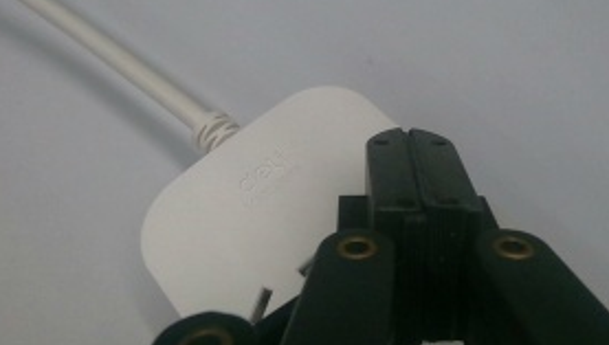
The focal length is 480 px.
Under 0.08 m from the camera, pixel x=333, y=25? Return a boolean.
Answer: False
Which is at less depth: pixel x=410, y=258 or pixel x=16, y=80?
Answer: Pixel x=410, y=258, it seems.
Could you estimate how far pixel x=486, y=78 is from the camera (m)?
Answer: It's 0.160 m away.
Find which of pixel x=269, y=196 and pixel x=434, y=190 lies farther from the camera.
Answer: The more distant is pixel x=269, y=196.
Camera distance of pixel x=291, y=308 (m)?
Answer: 0.073 m from the camera.
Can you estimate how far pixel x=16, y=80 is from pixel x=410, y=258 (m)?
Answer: Roughly 0.169 m in a straight line.
